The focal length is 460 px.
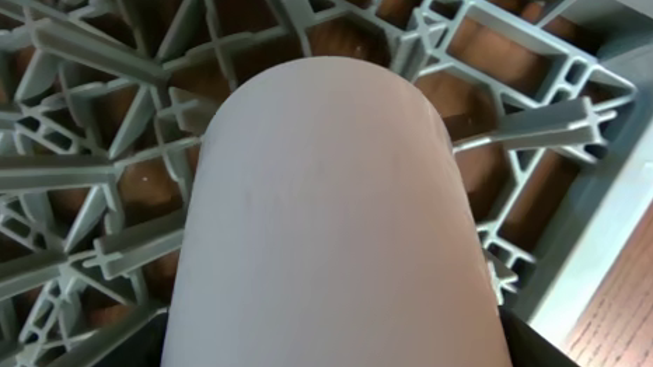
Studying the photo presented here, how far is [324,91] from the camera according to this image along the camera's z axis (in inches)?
3.53

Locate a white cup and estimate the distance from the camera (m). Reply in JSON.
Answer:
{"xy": [328, 244], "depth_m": 0.072}

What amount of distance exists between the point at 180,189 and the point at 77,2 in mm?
102

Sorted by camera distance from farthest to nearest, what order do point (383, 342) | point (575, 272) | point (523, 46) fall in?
point (523, 46) → point (575, 272) → point (383, 342)

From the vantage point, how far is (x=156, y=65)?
20.8 cm

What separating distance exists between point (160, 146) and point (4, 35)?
3.69 inches

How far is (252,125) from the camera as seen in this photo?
89 mm

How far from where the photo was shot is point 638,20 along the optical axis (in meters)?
0.168

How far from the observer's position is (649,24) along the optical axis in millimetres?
164

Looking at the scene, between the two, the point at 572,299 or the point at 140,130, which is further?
the point at 140,130

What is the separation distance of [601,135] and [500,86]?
0.050 metres

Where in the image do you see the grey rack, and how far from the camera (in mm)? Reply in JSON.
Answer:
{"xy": [7, 174], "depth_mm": 166}

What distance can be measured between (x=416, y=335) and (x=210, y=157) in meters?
0.054

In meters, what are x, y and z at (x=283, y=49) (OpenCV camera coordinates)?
(-0.020, -0.063, 0.213)

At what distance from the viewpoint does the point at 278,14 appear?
17.9 cm

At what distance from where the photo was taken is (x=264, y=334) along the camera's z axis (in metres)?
0.066

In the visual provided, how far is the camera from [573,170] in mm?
213

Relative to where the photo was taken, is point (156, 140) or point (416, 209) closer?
point (416, 209)

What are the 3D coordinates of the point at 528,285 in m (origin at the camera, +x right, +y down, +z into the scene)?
(0.091, 0.045, 0.203)
